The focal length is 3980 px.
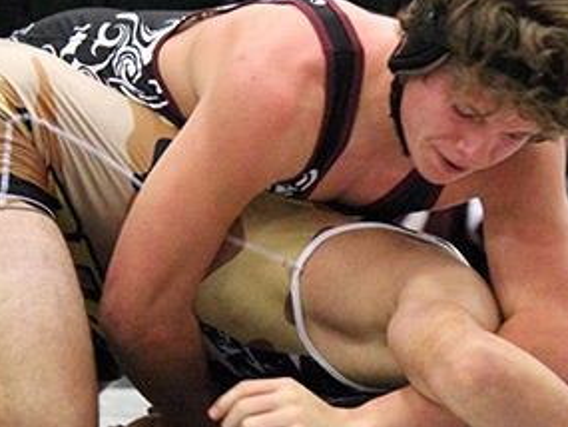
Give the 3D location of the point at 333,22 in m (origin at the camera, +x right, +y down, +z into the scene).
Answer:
(0.05, -0.20, 4.13)

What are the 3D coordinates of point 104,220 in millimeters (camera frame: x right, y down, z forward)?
(-199, 8, 4402)

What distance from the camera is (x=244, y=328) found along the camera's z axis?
4261 mm

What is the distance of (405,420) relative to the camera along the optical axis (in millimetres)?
3991

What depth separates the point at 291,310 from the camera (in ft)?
13.8

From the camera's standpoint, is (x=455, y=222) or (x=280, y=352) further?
(x=455, y=222)

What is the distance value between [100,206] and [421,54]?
0.60 metres

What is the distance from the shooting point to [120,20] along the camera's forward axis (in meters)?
4.77

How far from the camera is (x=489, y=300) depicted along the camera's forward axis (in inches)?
163

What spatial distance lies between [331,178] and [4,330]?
392 millimetres

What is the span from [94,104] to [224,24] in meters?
0.20

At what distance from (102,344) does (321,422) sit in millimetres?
626

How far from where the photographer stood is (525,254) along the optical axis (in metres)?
4.14

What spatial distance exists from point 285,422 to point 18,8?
4254 mm

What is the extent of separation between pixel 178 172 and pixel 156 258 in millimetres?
106

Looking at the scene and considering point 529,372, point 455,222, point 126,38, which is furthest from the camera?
point 455,222

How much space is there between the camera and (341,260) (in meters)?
4.20

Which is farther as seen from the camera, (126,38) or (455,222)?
(455,222)

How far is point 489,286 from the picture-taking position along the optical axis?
13.9 ft

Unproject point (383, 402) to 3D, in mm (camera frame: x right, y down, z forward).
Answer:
(101, 190, 4017)

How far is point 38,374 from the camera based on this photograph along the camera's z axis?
4.12m

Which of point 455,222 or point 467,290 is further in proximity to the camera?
point 455,222

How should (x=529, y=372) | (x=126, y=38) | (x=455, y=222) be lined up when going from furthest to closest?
(x=455, y=222) → (x=126, y=38) → (x=529, y=372)
